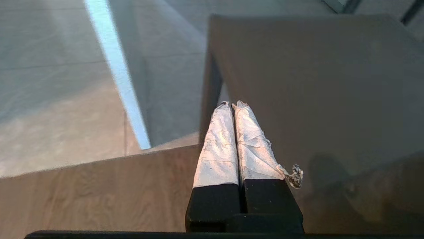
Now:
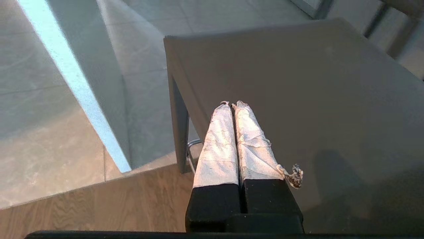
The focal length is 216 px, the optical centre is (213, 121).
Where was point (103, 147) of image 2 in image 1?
[125, 124]
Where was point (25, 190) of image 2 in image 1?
[51, 157]
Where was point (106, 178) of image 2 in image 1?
[126, 153]
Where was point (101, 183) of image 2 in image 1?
[121, 157]
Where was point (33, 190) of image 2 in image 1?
[59, 158]
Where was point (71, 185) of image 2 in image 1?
[93, 156]
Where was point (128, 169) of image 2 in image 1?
[148, 146]
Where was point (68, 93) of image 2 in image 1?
[92, 70]
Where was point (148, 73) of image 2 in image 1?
[170, 56]
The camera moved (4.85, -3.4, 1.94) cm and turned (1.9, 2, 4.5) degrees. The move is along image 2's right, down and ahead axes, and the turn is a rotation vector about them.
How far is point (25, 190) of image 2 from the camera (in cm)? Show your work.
In image 1: (51, 157)
Lens distortion: too large to triangulate
Depth ≈ 78.3 cm
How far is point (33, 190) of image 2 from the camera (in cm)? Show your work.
In image 1: (59, 158)
Lens distortion: too large to triangulate
Depth ≈ 78.5 cm
